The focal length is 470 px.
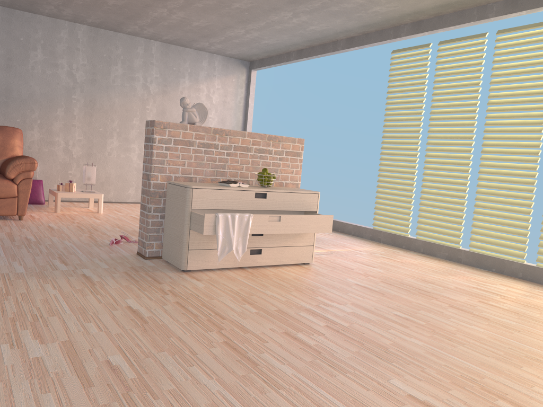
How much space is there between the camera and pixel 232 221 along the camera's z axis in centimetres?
318

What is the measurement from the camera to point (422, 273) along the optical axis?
3.98m

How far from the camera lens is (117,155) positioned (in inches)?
274

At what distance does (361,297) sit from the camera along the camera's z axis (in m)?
3.07

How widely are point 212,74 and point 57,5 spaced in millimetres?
2565

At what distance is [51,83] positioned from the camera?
20.9ft

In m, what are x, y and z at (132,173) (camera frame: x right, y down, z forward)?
(-2.11, -0.46, 7.12)

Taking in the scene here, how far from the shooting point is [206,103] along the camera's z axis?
7642mm

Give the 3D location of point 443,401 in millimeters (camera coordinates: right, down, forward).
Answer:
(637, 735, 1742)

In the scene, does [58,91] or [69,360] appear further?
[58,91]

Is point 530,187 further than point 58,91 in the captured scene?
No

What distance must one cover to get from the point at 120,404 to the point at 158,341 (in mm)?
538

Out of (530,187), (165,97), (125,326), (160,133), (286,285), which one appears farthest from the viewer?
(165,97)

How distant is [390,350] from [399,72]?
392 centimetres

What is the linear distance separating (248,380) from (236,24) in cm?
498

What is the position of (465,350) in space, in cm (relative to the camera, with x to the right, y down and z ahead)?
(94, 71, 228)

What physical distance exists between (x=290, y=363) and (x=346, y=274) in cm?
181

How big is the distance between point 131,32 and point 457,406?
6447 mm

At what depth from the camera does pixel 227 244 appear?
10.4 ft

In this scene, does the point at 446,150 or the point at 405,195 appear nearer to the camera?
the point at 446,150

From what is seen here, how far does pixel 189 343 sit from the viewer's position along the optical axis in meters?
2.08

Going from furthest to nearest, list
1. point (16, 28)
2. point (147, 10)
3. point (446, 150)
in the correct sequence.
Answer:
point (16, 28) > point (147, 10) > point (446, 150)

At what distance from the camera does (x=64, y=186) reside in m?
5.78
